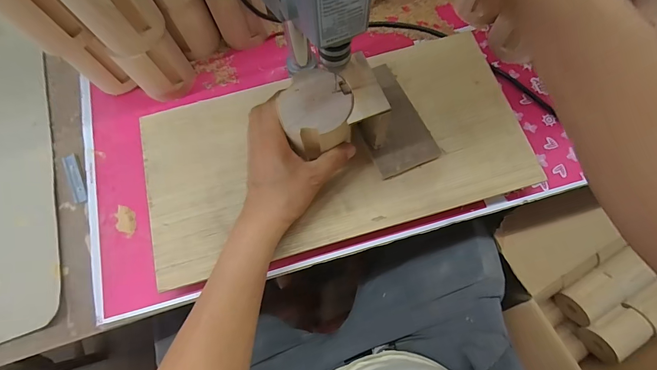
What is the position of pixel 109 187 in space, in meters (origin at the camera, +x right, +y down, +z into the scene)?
(-0.308, 0.004, 0.460)

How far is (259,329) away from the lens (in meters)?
0.525

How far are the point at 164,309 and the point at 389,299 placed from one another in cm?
31.6

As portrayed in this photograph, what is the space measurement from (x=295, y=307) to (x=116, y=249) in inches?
26.89

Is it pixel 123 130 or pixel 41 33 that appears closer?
pixel 41 33

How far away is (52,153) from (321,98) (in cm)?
43.7

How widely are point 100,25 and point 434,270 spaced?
52.8 cm

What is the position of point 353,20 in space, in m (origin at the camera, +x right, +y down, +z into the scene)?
(0.018, -0.117, 0.233)

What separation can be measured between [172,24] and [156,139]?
6.09 inches

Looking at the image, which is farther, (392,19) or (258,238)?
(392,19)

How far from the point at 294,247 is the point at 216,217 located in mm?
106

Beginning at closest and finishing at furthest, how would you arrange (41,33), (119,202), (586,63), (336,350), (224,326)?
(586,63)
(224,326)
(41,33)
(119,202)
(336,350)

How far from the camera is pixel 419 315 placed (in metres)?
0.478

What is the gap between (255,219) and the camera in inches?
13.11

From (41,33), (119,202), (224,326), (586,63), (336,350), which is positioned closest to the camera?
(586,63)

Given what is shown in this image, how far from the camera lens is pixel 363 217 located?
403 mm

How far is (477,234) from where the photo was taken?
505mm

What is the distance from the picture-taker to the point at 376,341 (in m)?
0.484

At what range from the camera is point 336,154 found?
0.369 meters

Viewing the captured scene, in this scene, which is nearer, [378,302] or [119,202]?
[119,202]

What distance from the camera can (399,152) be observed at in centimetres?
41.0

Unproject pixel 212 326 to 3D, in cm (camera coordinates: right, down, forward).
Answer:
(-10.4, 12.7, 29.4)

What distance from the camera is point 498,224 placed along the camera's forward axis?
0.533m
